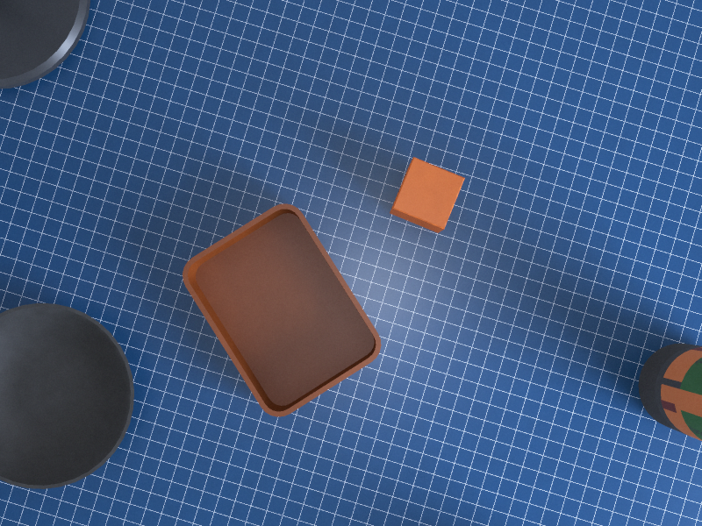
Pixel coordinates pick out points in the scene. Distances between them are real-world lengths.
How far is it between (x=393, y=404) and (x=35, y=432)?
0.314 m

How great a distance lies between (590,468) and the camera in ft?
2.456

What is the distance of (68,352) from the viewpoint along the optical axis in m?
0.744

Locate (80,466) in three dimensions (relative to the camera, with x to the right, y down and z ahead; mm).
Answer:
(-230, 174, 721)

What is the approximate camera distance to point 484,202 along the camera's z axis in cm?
75.6

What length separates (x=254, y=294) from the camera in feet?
2.455

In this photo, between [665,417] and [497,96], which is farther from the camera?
[497,96]

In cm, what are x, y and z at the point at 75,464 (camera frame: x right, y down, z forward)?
(-23.5, 17.2, 72.5)

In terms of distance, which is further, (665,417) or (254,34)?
(254,34)

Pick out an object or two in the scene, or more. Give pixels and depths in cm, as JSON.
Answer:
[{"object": "block", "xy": [426, 195], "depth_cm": 70.9}, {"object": "tray", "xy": [282, 309], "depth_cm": 74.8}]

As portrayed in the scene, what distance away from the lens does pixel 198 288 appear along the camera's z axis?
73.9 cm

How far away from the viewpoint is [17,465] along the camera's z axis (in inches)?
28.51

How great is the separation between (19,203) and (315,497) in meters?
0.369

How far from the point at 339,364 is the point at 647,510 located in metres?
0.301

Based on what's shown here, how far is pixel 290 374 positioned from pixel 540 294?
0.232m

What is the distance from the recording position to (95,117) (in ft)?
2.480

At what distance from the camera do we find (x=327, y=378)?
746 mm
